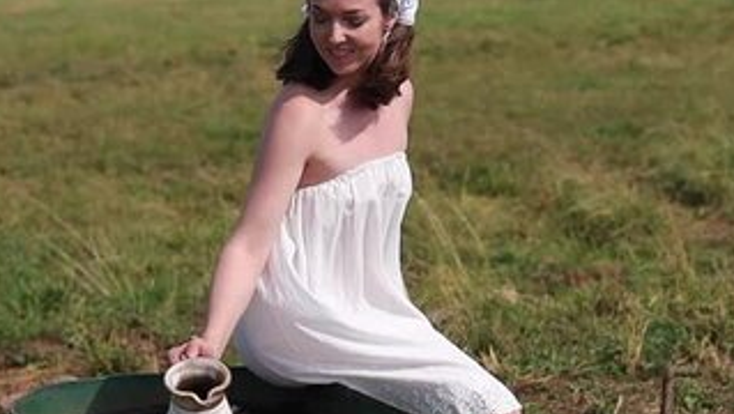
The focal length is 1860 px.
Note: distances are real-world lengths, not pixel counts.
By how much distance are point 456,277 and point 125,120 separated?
698 centimetres

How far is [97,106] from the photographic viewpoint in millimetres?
16140

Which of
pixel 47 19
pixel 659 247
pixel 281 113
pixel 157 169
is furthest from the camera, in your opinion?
pixel 47 19

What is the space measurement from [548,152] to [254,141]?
7.82 ft

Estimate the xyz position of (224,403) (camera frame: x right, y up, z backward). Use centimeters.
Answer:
(-36, -49, -472)

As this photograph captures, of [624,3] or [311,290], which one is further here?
[624,3]

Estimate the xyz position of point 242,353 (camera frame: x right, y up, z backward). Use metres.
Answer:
(-0.35, -0.41, -5.25)

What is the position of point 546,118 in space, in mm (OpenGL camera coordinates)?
(1390, 687, -14393)

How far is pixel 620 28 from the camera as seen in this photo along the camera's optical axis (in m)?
21.5

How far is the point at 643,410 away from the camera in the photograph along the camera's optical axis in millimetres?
6391

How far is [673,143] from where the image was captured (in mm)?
12350

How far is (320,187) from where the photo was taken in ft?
16.1

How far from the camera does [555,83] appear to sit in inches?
657

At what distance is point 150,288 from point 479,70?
9.86 m

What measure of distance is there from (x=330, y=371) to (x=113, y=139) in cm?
895

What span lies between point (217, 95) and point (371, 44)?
1183 centimetres

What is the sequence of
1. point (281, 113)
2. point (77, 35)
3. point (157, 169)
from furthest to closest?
point (77, 35), point (157, 169), point (281, 113)

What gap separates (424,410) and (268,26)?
20.3 m

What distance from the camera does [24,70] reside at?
1983cm

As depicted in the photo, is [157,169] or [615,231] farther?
[157,169]

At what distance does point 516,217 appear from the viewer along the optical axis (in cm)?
1033

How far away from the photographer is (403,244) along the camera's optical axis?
31.6ft

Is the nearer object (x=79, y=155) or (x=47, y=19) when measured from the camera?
(x=79, y=155)
